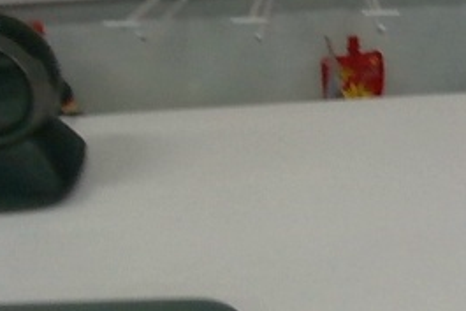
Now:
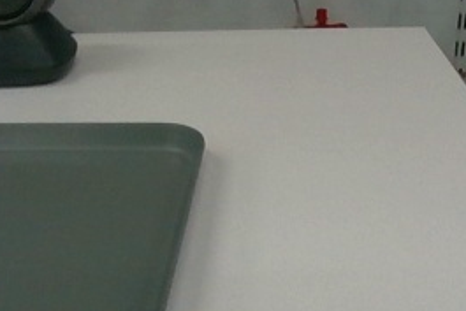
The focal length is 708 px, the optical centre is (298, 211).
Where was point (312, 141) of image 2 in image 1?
[379, 301]
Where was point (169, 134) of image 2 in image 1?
out of view
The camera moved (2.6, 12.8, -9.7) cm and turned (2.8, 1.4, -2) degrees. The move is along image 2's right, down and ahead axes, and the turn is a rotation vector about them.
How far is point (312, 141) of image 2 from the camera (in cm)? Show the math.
Match in image 1: (379, 301)
Lens distortion: small
Corrected for the turn = (379, 301) rotated by (-2.8, -1.4, 2) degrees = (358, 339)
Shift in y = 339 - 141 = 198 px
Pixels from centre = 339 - 211 = 128 px
Depth = (focal length × move down - pixels from centre × move ahead) / shift = (708 × 12.8 - 128 × (-9.7)) / 198 = (9062.4 - (-1241.6)) / 198 = 10304 / 198 = 52.0 cm
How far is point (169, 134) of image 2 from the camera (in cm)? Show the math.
Match in image 1: out of view, so can't triangulate
Depth ≈ 48.9 cm
